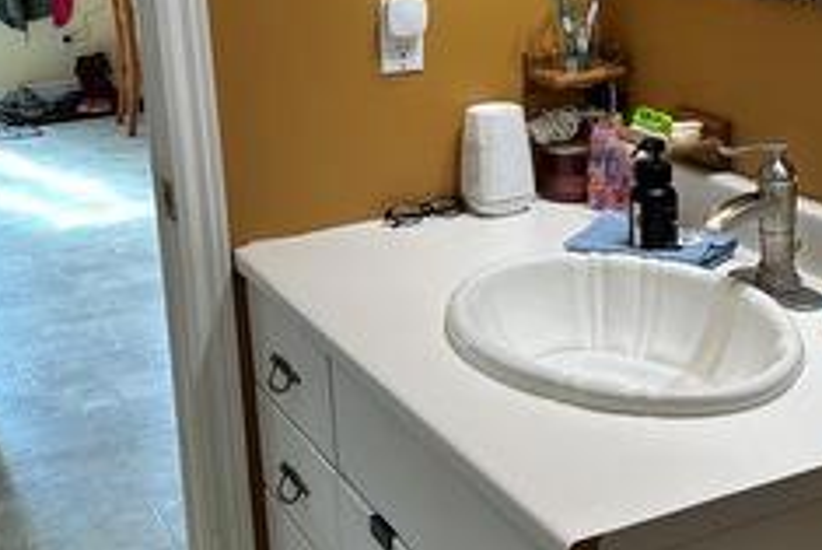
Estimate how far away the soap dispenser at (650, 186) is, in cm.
169.2
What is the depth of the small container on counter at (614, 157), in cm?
194.8
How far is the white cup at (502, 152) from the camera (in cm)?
197.9
